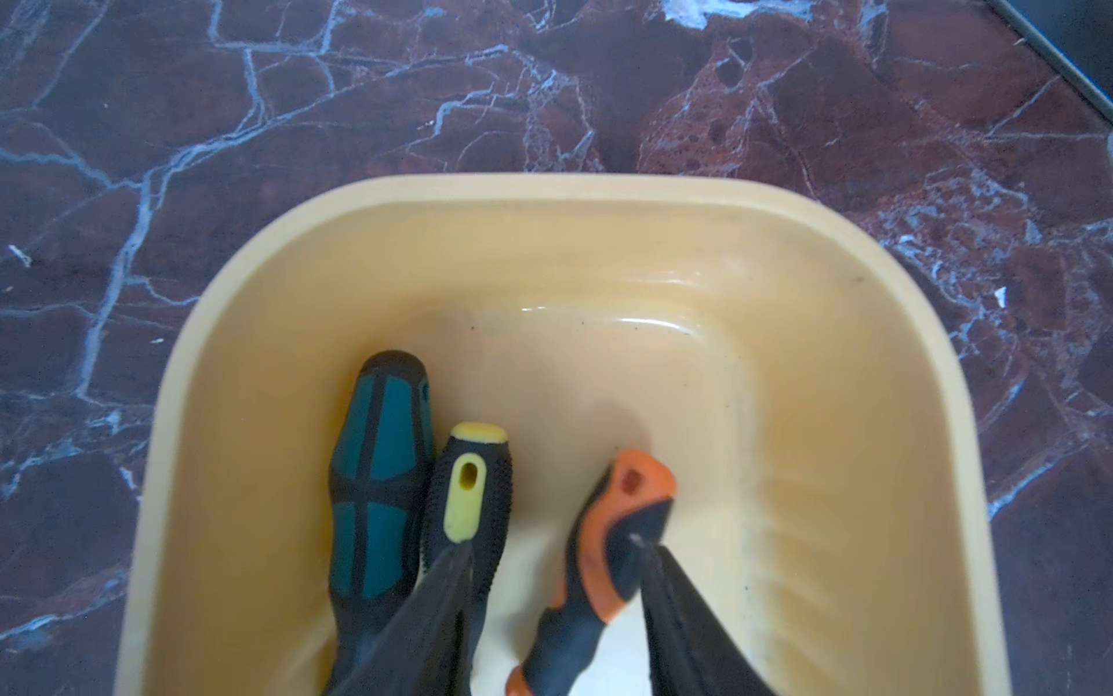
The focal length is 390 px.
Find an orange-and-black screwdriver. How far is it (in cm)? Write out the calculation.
Pixel: (624, 515)
Endpoints: (563, 568), (631, 599)
Size in pixels = sqrt((631 - 563)^2 + (599 - 568)^2) = 75 px
Physical size ≈ 2.1 cm
Distance = focal length * physical size / size in pixels = 390 * 2.1 / 75 = 10.9 cm
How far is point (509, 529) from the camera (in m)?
0.133
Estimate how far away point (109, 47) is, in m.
0.160
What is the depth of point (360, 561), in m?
0.108
